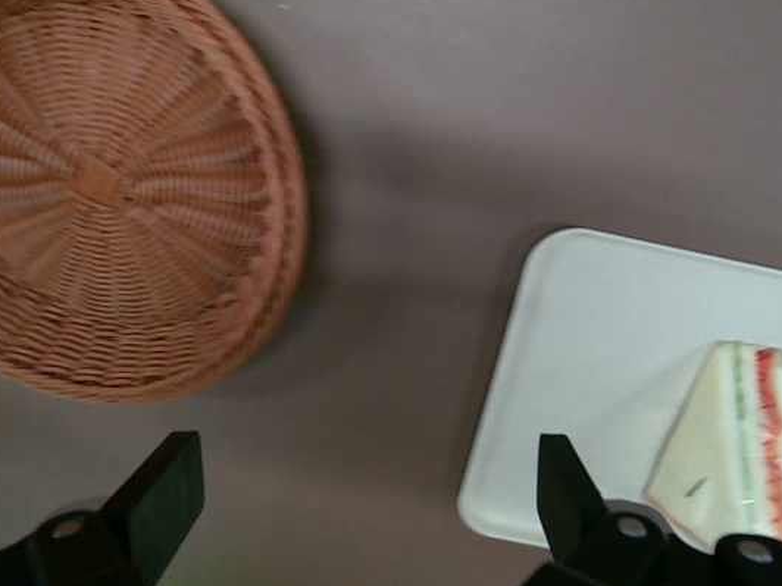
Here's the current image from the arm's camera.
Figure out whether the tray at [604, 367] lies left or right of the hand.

Right, that's it.

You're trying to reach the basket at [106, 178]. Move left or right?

I'd say left.

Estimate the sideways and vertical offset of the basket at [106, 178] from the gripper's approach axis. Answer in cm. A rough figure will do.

The alignment correction needed for the basket at [106, 178] in the gripper's frame is 19cm to the left and 7cm up.

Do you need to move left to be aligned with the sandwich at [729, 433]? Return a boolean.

false

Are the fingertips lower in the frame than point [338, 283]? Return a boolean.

True.

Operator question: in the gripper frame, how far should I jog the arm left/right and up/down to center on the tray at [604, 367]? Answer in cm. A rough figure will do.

The alignment correction needed for the tray at [604, 367] in the end effector's frame is 15cm to the right and 7cm down.

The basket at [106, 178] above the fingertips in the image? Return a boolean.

True.

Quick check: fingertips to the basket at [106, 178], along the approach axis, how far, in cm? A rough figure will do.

23cm or so.

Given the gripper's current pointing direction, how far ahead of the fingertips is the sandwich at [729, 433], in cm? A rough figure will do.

I'd say 19cm.

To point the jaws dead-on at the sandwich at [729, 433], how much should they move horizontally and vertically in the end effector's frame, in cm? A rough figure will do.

It's 22cm to the right and 9cm down in the gripper's frame.

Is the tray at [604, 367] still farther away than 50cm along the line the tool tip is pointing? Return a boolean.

false

